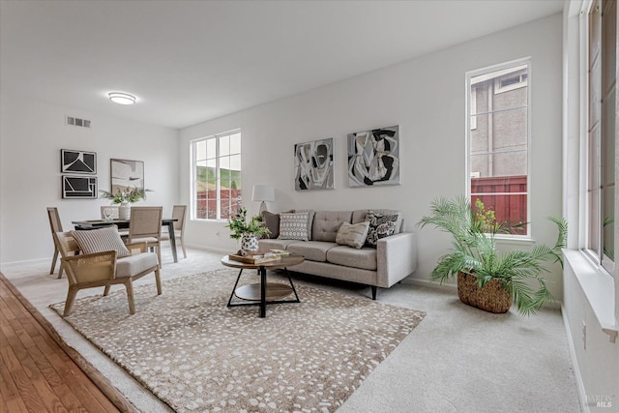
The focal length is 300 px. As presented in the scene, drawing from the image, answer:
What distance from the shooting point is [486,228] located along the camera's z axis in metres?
3.19

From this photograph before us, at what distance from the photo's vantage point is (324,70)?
4.04 metres

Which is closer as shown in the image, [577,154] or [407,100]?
[577,154]

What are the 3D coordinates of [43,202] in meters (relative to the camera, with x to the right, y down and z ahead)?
(-4.66, -0.07, 5.20)

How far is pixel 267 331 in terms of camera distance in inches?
91.0

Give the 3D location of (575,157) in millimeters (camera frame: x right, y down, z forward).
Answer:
(2082, -385, 2322)

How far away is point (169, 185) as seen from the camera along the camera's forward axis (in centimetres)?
698

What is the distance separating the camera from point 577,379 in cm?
163

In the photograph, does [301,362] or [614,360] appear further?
[301,362]

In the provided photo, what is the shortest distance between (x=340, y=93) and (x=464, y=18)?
1.81 meters

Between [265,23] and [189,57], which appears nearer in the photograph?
[265,23]

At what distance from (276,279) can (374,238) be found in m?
1.43

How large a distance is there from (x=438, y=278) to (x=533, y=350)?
1175mm

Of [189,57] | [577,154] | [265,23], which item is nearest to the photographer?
[577,154]

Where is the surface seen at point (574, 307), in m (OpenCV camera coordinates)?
(1.69, 0.64, 1.89)

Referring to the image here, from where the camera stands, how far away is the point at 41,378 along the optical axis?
68.6 inches

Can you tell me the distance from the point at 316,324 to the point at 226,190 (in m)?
4.40

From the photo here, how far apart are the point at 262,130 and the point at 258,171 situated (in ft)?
2.49

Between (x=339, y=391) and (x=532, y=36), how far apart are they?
12.1 feet

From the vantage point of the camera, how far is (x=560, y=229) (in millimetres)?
2520

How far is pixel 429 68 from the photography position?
3.60 m

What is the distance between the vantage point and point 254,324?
8.01 ft

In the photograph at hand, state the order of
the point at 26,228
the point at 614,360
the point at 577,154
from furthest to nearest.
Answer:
the point at 26,228, the point at 577,154, the point at 614,360
